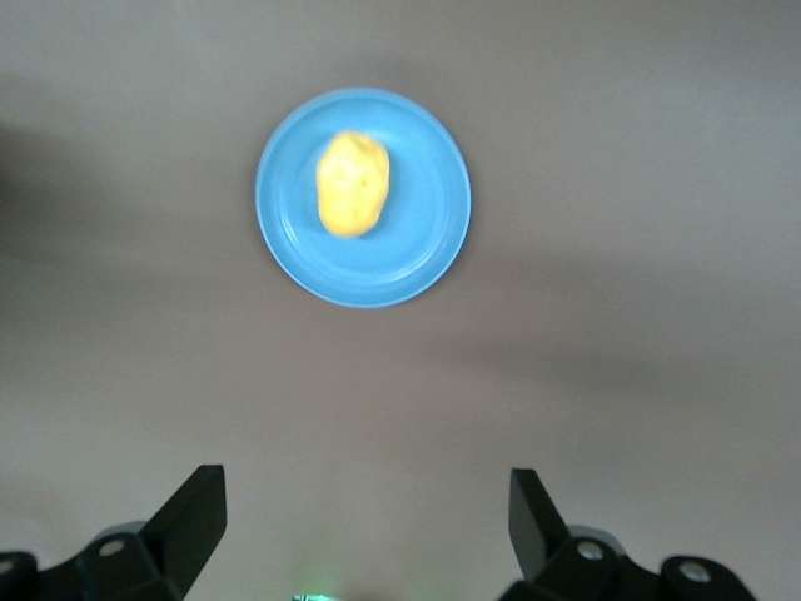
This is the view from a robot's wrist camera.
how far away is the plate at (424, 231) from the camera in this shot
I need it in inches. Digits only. 18.9
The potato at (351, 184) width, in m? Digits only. 0.064
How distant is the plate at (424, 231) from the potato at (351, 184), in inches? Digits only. 4.0
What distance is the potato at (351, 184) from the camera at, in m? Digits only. 0.408
